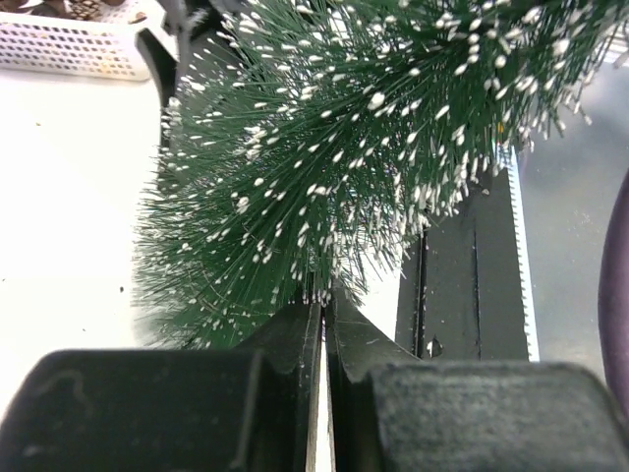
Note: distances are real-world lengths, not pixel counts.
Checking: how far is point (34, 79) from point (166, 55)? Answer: Approximately 37.0cm.
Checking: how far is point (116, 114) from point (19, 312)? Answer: Approximately 27.3cm.
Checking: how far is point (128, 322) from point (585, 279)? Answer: Approximately 51.9cm.
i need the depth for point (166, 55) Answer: Estimated at 28.0cm.
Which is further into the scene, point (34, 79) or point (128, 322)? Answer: Point (34, 79).
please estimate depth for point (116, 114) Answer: Depth: 50.4cm.
